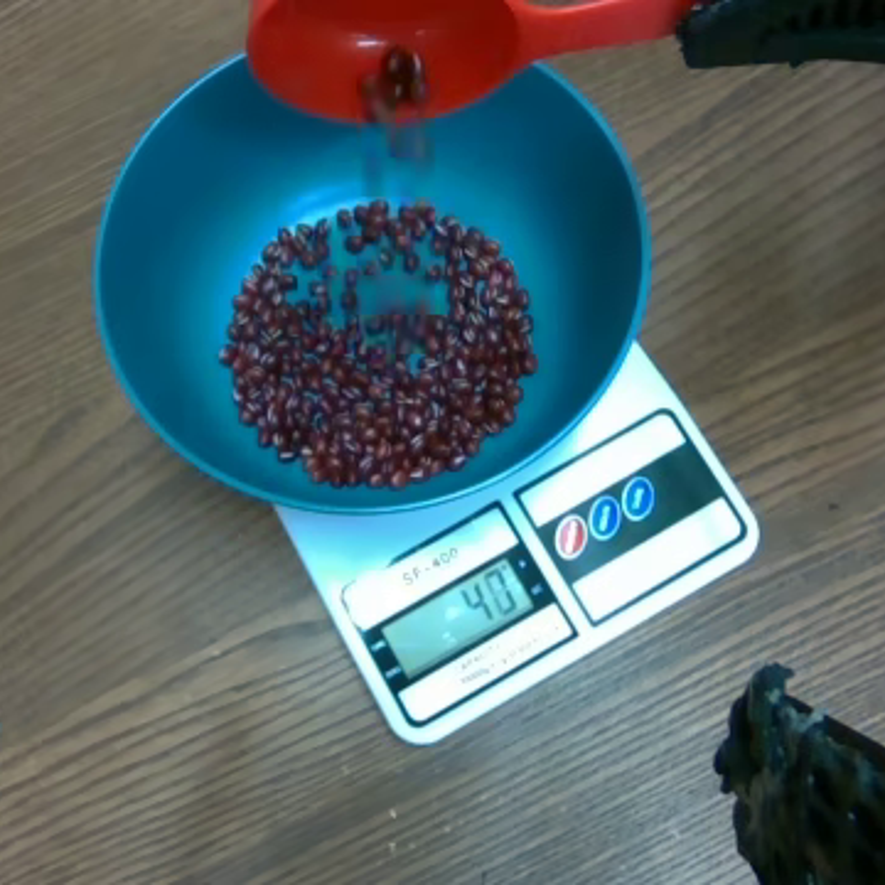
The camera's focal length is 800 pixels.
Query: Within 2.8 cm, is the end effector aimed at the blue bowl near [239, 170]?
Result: No
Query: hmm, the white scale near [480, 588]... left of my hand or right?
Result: right
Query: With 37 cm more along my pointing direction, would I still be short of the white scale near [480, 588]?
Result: No
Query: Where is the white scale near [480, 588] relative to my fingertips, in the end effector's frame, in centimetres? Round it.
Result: 4 right; 10 down; 17 forward
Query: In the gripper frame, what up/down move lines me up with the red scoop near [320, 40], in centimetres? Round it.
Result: 8 up
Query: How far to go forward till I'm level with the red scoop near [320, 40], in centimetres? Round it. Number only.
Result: 14
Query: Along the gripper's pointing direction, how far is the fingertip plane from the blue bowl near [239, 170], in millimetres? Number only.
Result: 233
